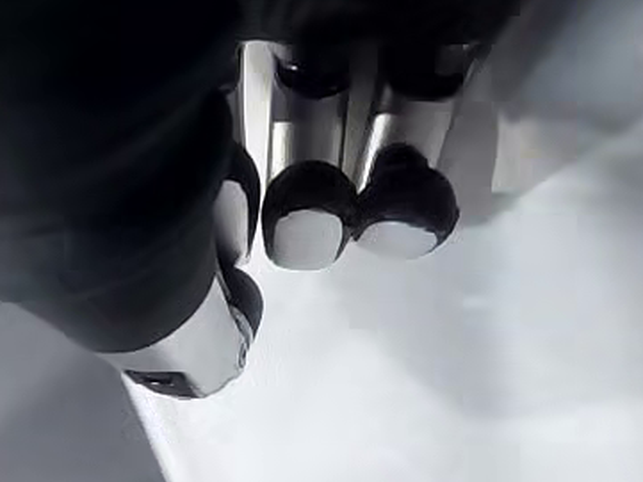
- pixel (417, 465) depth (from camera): 174 millimeters
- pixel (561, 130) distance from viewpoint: 113 millimeters
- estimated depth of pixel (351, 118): 117 millimeters
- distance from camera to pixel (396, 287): 159 millimeters
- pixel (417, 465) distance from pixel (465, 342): 55 millimeters
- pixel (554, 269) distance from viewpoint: 121 millimeters
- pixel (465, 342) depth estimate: 144 millimeters
